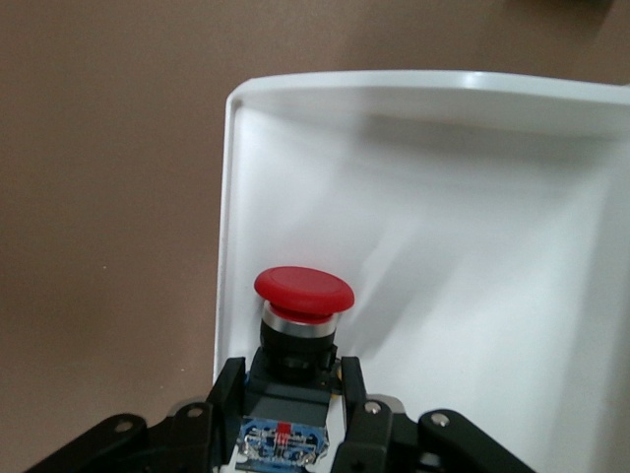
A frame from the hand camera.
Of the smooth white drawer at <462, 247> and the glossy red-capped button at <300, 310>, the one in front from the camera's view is the glossy red-capped button.
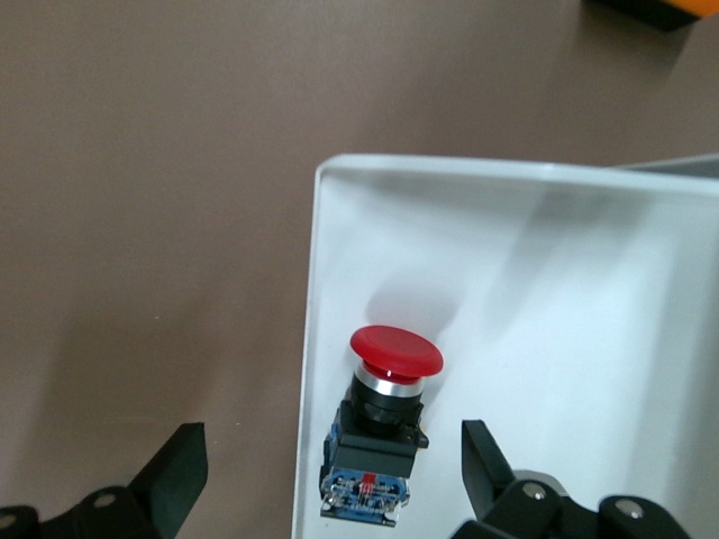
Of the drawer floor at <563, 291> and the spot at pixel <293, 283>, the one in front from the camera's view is the drawer floor at <563, 291>.
